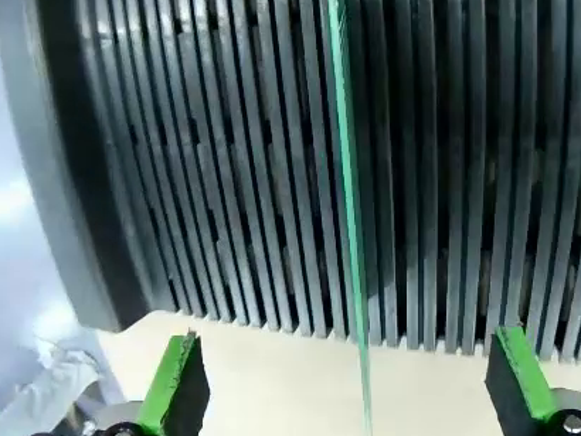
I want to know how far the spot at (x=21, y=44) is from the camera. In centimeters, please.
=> 18.1 cm, roughly.
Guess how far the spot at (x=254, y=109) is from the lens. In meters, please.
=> Its depth is about 0.182 m.
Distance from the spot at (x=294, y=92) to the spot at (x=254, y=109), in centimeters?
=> Straight line: 1.7 cm.
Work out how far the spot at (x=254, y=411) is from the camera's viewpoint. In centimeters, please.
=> About 30.1 cm from the camera.
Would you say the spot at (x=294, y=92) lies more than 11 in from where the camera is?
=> No
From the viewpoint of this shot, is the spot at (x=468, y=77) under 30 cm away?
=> Yes
